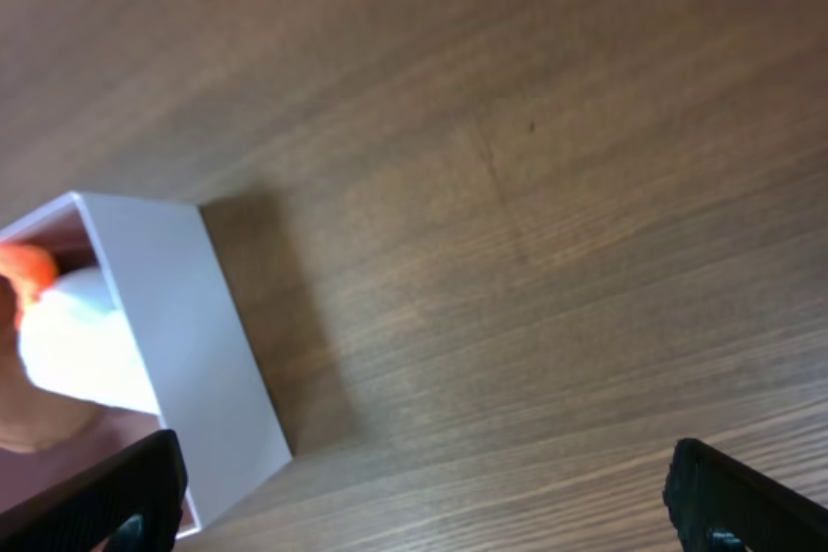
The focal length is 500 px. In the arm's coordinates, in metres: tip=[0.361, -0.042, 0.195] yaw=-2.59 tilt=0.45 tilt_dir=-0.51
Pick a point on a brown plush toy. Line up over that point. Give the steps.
Brown plush toy: pixel (11, 414)
Spot straight below the gripper: (514, 318)
Error right in the image ≈ -0.294 m
Error up in the image ≈ -0.060 m
Image right, in the arm's axes = (cos(yaw), sin(yaw)) = (cos(-2.59), sin(-2.59)) = (-0.852, -0.524)
Image up, in the arm's axes = (-sin(yaw), cos(yaw)) = (0.524, -0.852)
Move = error right · image right + error up · image up = -0.294 · (-0.852, -0.524) + (-0.060) · (0.524, -0.852) = (0.219, 0.205) m
New position = tip + move = (0.361, -0.042) + (0.219, 0.205) = (0.580, 0.163) m
Distance to move = √(0.219² + 0.205²) = 0.300 m
Already lined up (within 0.02 m)? 0.300 ≥ 0.02, so no
